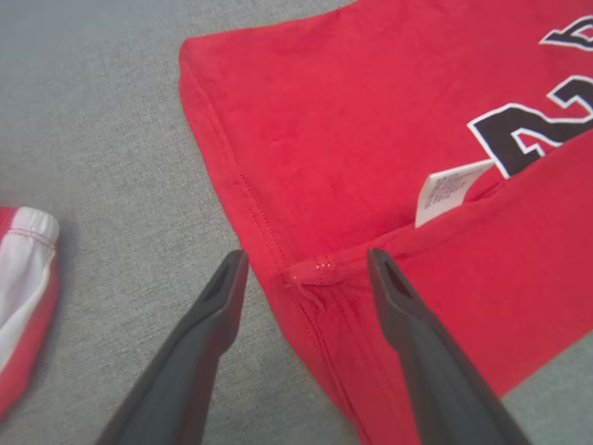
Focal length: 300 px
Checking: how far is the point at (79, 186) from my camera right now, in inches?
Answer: 6.8 inches
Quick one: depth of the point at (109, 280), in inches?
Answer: 6.0 inches
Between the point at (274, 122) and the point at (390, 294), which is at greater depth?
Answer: The point at (274, 122)
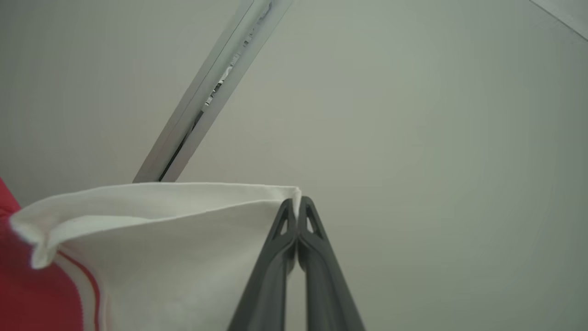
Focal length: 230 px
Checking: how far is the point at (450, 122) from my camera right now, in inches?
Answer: 14.8 inches
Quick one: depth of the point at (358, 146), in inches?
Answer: 15.9 inches
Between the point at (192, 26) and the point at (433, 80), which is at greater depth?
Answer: The point at (192, 26)
